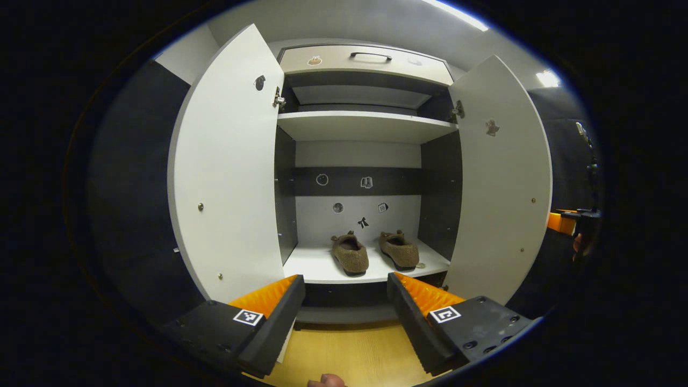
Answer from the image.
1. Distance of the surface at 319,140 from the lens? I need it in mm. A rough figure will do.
614
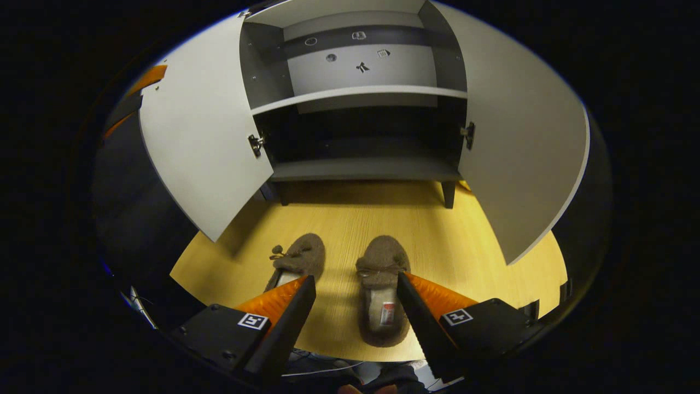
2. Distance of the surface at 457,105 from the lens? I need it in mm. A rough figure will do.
285
